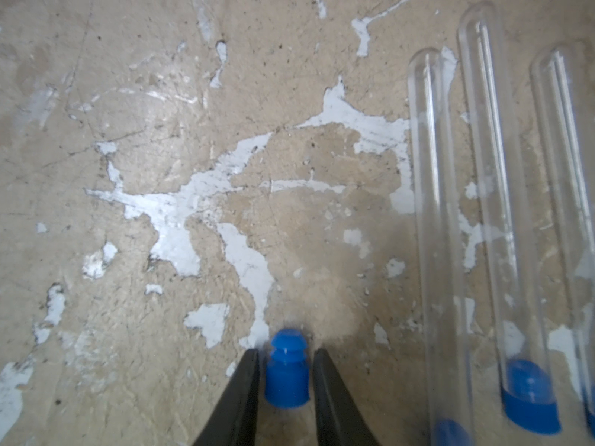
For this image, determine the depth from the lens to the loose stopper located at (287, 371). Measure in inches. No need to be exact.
3
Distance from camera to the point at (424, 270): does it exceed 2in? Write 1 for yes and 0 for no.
1
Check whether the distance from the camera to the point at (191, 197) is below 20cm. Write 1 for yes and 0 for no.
1
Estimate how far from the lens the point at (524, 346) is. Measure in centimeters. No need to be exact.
12
